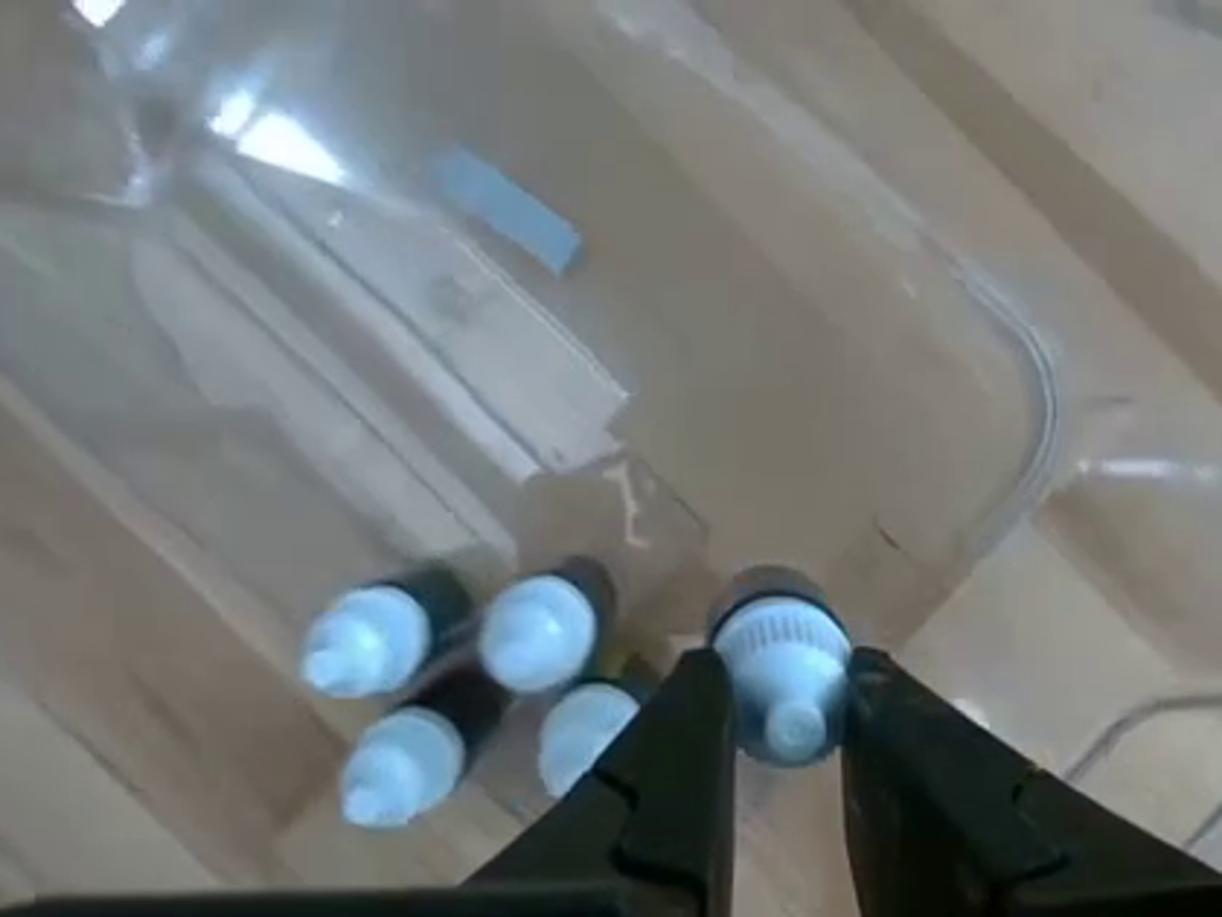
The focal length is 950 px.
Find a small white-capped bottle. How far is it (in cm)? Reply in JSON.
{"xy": [417, 746], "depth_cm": 16.1}
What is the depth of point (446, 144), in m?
0.19
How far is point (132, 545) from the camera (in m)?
0.20
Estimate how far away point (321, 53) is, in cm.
18.7
